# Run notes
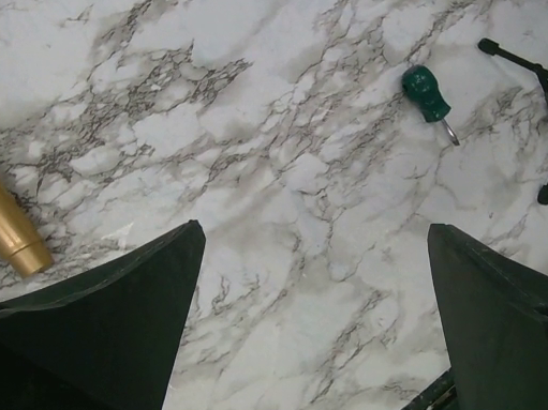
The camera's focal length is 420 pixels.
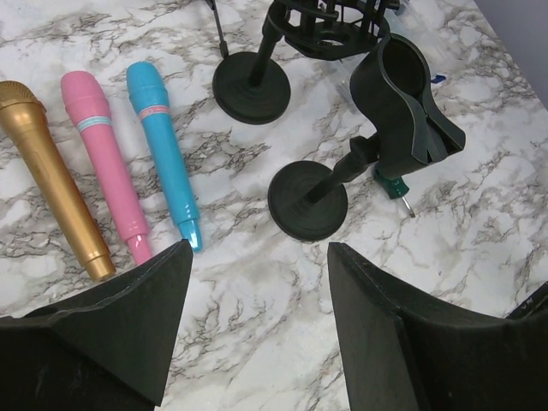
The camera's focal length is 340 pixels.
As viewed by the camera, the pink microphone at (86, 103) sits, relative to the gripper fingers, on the left.
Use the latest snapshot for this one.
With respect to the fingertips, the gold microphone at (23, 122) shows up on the left side of the frame.
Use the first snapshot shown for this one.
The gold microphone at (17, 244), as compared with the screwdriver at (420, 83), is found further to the left in the image.
